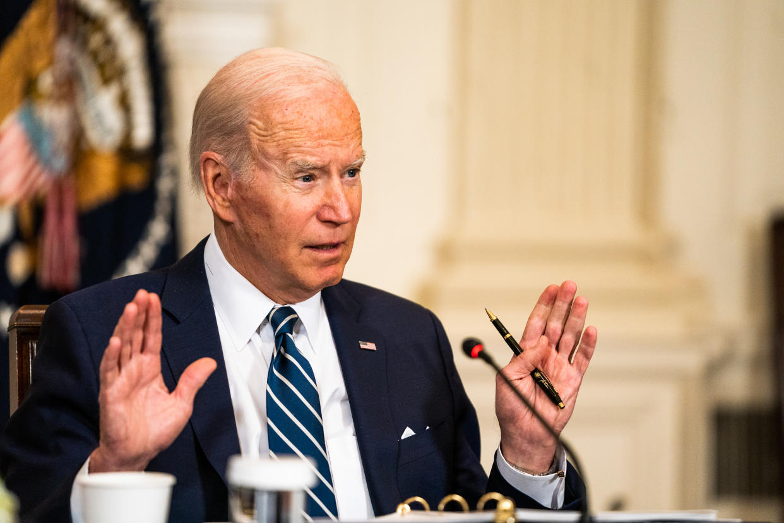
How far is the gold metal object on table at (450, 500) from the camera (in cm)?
569.1
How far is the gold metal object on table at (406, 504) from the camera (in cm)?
567.4
